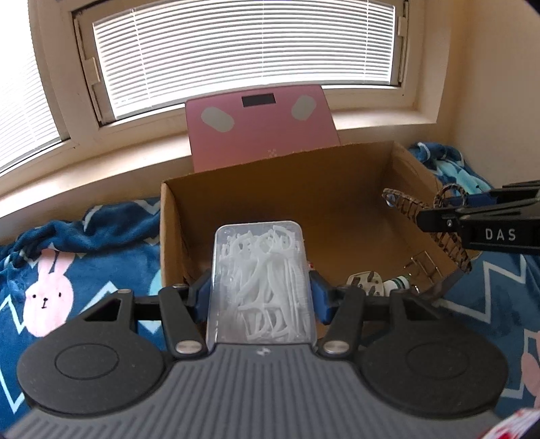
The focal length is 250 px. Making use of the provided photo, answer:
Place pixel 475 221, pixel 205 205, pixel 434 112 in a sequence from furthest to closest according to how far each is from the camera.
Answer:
1. pixel 434 112
2. pixel 205 205
3. pixel 475 221

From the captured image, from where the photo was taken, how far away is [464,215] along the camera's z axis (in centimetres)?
12.4

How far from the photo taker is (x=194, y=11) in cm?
33.4

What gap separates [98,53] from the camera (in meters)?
0.319

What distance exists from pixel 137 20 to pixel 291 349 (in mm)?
516

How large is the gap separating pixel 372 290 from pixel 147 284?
31.3 cm

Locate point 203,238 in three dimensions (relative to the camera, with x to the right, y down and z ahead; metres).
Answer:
(-0.088, 0.036, 0.366)

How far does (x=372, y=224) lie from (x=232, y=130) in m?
0.284

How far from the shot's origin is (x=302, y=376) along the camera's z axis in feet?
0.165

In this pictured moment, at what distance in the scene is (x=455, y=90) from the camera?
440 mm

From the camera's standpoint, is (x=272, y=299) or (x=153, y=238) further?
(x=153, y=238)

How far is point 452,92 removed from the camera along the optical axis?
0.445 metres

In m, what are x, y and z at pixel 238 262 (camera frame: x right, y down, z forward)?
(-0.014, 0.027, 0.138)

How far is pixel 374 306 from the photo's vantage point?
0.087m

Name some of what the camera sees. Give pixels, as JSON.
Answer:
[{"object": "small green-and-white tube", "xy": [400, 283]}, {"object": "white plug", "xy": [366, 283]}]

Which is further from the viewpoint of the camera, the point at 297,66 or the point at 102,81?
the point at 297,66

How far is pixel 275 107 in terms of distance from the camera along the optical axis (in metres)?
0.422

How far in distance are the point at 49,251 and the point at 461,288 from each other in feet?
2.510
